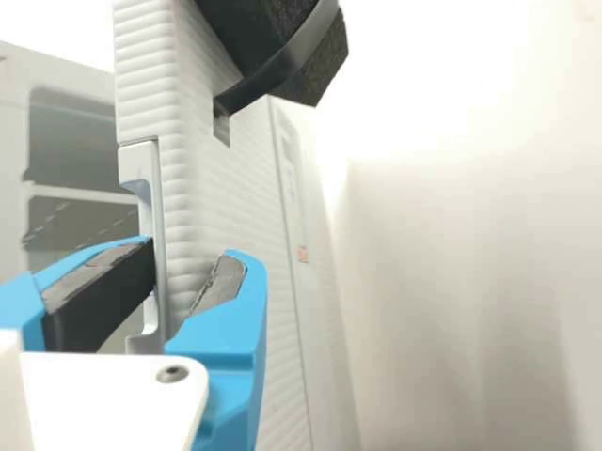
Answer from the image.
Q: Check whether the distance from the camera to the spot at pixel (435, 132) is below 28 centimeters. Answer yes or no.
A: No
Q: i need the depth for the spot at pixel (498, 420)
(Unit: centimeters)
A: 32.5 centimeters
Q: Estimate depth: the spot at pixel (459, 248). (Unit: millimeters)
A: 360 millimeters
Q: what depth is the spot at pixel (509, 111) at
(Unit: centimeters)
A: 35.8 centimeters
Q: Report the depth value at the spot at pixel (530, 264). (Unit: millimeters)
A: 331 millimeters
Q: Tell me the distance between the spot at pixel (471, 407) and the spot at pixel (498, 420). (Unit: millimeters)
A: 20 millimeters
